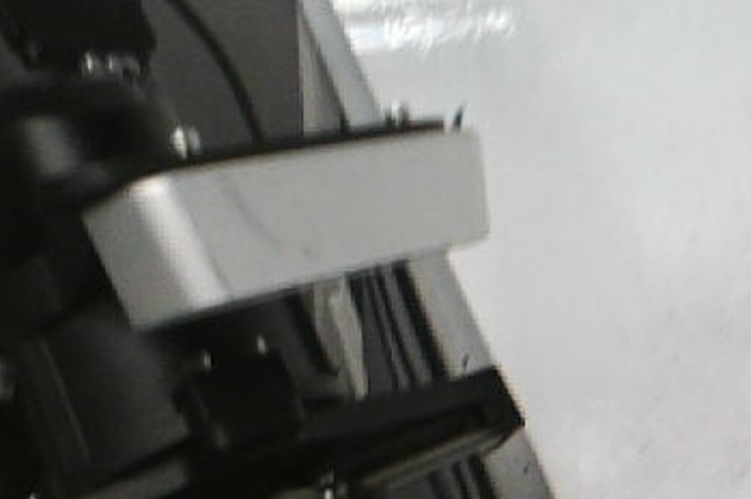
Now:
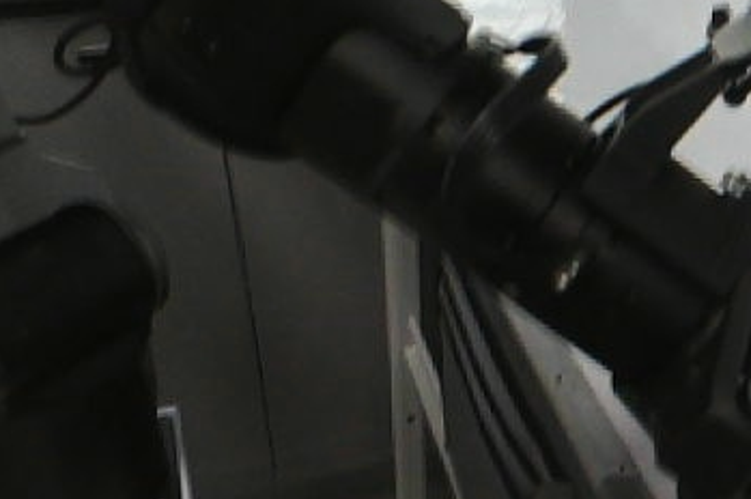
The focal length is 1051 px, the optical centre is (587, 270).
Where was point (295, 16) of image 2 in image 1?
moved
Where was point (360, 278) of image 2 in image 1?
hidden
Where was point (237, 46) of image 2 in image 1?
moved
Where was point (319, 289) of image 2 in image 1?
hidden
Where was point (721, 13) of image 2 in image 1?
moved
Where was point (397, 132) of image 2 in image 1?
moved
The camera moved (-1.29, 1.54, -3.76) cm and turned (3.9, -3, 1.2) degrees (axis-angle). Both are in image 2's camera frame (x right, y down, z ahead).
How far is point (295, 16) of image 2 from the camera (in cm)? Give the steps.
In image 1: it moved, so can't triangulate
Depth ~ 26.2 cm
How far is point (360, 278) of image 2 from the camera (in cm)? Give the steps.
In image 1: hidden, so can't triangulate
Depth ~ 120.2 cm
